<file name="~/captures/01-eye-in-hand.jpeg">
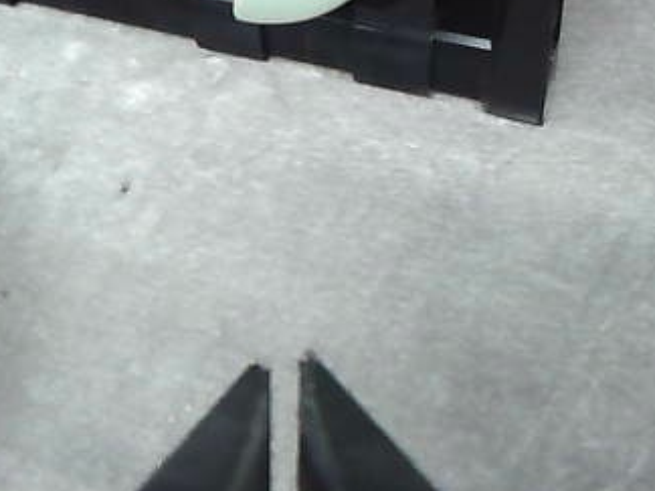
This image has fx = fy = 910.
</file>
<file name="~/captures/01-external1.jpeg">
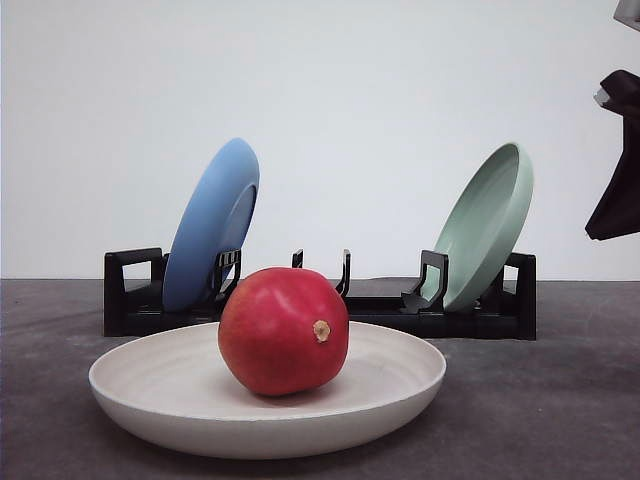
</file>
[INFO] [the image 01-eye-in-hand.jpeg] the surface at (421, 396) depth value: 223 mm
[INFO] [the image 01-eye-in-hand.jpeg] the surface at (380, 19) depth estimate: 243 mm
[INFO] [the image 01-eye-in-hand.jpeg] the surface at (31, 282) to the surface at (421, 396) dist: 110 mm
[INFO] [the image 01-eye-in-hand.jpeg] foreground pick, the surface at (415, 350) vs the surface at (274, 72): The surface at (415, 350)
